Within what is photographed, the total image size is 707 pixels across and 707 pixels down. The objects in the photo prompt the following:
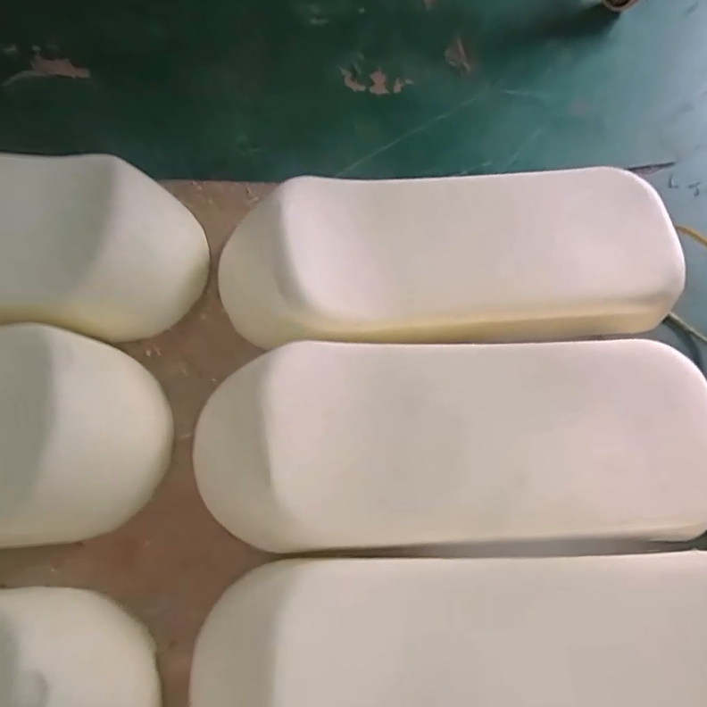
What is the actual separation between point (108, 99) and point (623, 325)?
909 millimetres

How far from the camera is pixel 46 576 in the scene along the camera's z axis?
0.390 metres

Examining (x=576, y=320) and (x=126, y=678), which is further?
(x=576, y=320)

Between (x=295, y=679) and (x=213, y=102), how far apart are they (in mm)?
889

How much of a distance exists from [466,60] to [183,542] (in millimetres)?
932

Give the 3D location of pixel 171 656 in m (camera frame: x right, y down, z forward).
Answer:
(-0.131, 0.219, 0.381)

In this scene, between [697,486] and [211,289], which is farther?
[211,289]

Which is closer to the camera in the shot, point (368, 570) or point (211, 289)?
point (368, 570)

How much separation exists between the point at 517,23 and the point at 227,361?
935mm

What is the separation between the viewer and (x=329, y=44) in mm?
956

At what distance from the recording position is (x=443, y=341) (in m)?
0.458

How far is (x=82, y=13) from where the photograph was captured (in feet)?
3.092

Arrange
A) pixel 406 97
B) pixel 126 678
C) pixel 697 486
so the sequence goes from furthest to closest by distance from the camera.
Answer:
pixel 406 97
pixel 697 486
pixel 126 678

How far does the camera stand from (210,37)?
0.950 m

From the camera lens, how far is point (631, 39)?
0.972 m

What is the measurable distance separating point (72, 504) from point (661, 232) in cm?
54.1

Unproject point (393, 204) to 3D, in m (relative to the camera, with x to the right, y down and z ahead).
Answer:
(0.037, -0.139, 0.495)

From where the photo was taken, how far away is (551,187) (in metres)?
0.508

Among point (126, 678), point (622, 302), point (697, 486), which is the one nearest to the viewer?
point (126, 678)

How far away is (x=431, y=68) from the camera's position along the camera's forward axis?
3.199 feet

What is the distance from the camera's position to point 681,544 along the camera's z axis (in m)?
0.434

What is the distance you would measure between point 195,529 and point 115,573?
0.207 feet

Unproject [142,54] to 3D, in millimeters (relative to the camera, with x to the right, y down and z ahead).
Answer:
(-385, -546, 963)
